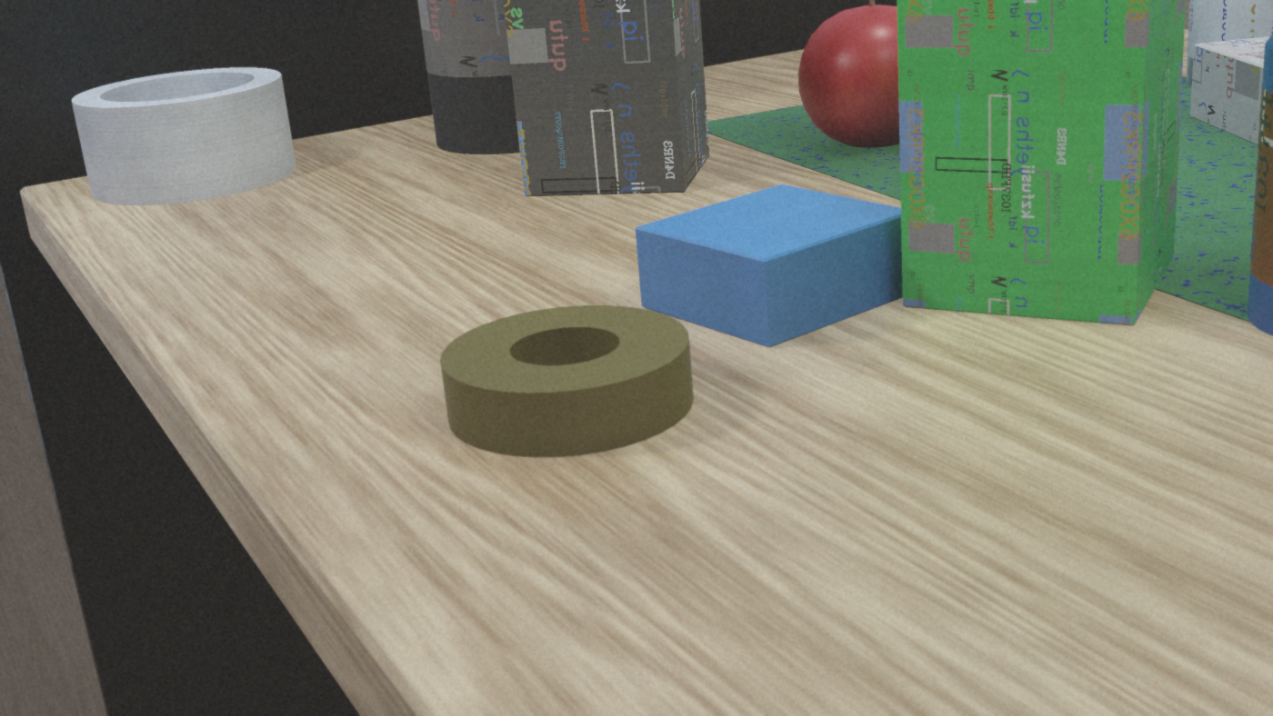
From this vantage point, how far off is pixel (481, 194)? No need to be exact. Close to 69 cm.
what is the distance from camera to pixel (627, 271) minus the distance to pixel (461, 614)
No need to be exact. My estimate is 23 cm.
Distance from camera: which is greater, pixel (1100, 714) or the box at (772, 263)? The box at (772, 263) is further.
